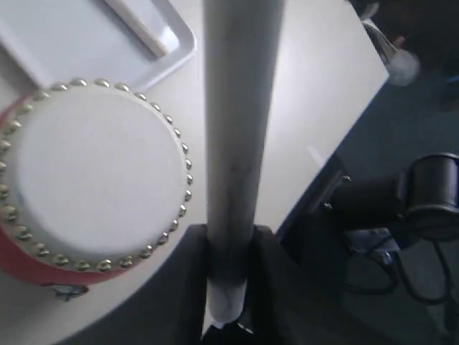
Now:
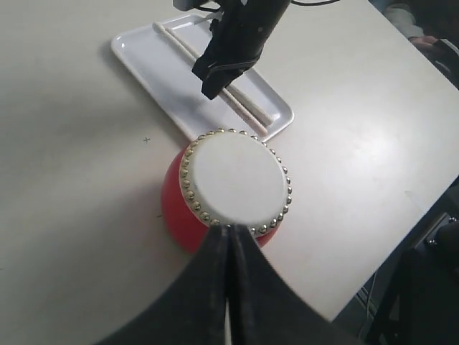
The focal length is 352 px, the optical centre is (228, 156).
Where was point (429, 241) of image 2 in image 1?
[325, 204]
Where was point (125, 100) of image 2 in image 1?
out of view
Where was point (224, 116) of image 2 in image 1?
[89, 34]
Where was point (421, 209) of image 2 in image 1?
[318, 165]
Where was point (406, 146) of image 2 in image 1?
[311, 91]
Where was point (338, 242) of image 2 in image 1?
hidden
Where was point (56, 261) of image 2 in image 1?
out of view
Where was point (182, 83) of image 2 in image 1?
out of view
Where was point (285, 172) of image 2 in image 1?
[185, 151]
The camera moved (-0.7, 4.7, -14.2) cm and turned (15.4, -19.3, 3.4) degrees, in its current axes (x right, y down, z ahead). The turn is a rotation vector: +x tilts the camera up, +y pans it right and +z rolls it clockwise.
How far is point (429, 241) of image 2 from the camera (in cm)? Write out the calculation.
Same point in image 1: (325, 204)
Lens distortion: small
With the camera's turn undone = (325, 204) rotated by (-15.4, 19.3, -3.4) degrees = (495, 315)
Disparity in y = 315 - 241 = 74 px
Pixels from centre = 315 - 156 = 159 px
Depth = (focal length × move down - pixels from centre × move ahead) / disparity = (352 × 4.7 - 159 × (-14.2)) / 74 = (1654.4 - (-2257.8)) / 74 = 3912.2 / 74 = 52.9 cm
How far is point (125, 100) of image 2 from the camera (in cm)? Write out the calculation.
Same point in image 1: out of view, so can't triangulate
Depth by eye ≈ 48.3 cm
